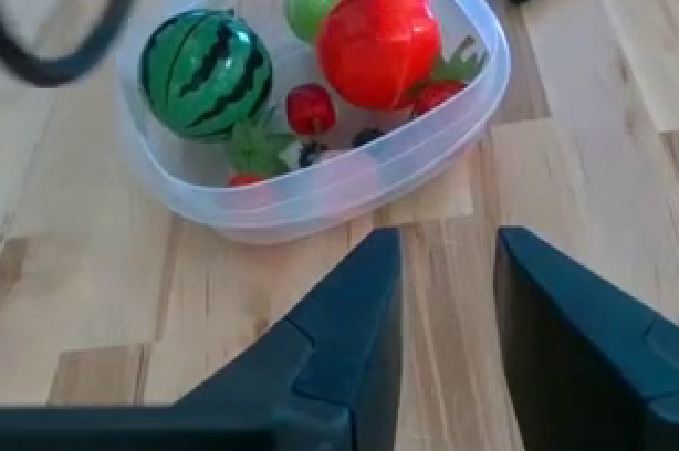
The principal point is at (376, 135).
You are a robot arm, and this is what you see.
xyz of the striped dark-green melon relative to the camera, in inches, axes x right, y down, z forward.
(-3.1, -1.1, 12.0)
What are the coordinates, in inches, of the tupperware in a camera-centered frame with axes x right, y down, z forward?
(-1.4, -0.7, 12.8)
